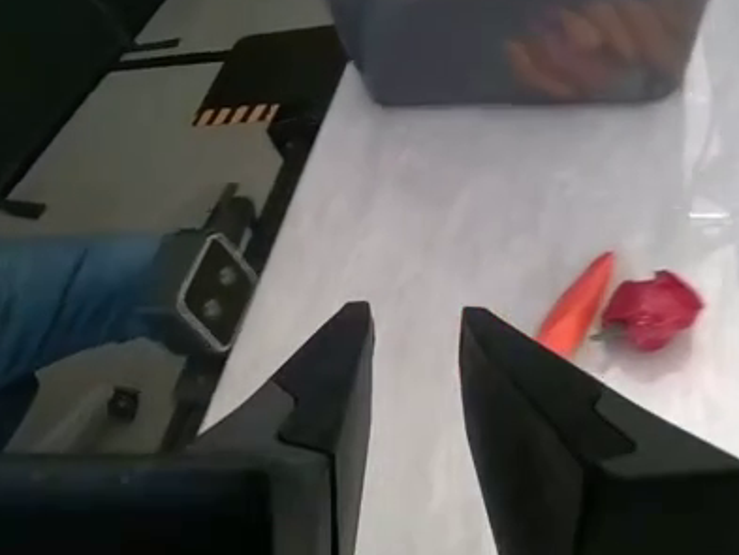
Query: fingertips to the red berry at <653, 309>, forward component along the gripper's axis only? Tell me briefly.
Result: About 3.9 inches.
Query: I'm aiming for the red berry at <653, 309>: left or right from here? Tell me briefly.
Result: Should be right.
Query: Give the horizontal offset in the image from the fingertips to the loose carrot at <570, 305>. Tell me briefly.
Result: 2.8 inches to the right.
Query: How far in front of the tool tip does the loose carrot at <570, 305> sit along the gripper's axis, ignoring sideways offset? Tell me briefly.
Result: Estimated 4.7 inches.
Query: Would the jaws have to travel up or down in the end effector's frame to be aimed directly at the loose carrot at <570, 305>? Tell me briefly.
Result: The gripper should go down.
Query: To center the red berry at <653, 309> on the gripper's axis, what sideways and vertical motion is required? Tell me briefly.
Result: Shift 3.7 inches to the right and 2.0 inches down.
